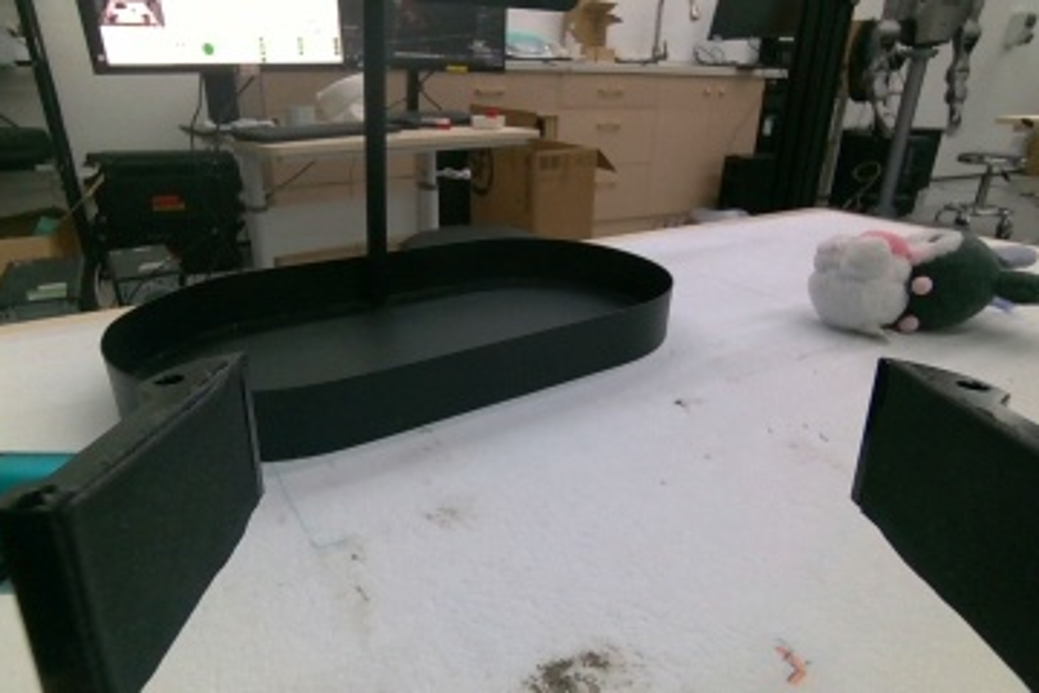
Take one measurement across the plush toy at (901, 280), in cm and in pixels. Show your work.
Physical size ≈ 12.5 cm
Edges: (809, 285), (1036, 275)
Size in pixels = √((1036 − 809)² + (285 − 275)²) = 227 px
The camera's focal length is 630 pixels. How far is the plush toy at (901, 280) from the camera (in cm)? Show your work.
Distance from the camera = focal length × physical size ÷ size in pixels = 630 × 12.5 ÷ 227 = 34.7 cm
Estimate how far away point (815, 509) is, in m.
0.214
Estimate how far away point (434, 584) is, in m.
0.181
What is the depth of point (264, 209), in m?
1.708
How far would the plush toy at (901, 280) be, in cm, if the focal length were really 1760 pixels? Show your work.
Distance from the camera = focal length × physical size ÷ size in pixels = 1760 × 12.5 ÷ 227 = 96.9 cm
